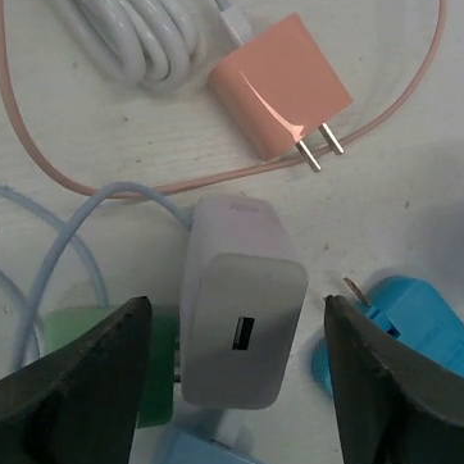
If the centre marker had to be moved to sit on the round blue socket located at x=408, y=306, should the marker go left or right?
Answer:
right
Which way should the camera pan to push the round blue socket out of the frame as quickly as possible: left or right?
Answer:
left
